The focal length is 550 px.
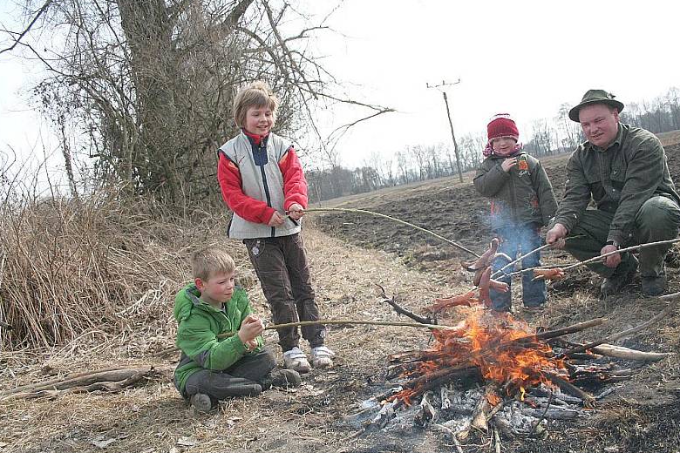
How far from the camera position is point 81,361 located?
4835 mm

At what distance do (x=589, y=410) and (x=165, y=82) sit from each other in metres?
9.19

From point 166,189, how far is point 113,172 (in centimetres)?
106

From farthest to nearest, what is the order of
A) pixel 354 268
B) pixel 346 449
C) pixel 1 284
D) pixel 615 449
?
pixel 354 268, pixel 1 284, pixel 346 449, pixel 615 449

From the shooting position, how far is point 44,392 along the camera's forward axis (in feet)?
13.0

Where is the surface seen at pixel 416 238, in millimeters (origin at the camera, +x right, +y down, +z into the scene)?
(1420, 220, 10166)

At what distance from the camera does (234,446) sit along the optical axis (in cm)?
277

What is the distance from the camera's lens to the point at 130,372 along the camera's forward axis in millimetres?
4160

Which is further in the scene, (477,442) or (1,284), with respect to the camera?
(1,284)

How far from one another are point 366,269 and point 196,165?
4551 millimetres

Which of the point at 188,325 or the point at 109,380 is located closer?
the point at 188,325

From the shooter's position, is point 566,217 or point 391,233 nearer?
point 566,217

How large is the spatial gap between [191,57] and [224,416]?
27.2 ft

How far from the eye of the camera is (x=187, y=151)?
1038cm

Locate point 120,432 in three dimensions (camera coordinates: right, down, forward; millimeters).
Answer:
(-1270, 1195, 3176)

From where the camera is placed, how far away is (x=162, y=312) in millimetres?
5950

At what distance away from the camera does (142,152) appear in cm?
983

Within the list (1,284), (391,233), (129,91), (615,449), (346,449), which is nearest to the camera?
(615,449)

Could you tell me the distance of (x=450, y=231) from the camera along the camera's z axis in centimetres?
1013

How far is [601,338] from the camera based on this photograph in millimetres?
3422

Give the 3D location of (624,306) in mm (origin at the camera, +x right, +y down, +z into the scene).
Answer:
(1995, 559, 3822)

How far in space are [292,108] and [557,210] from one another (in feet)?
25.7

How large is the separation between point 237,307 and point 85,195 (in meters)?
4.23
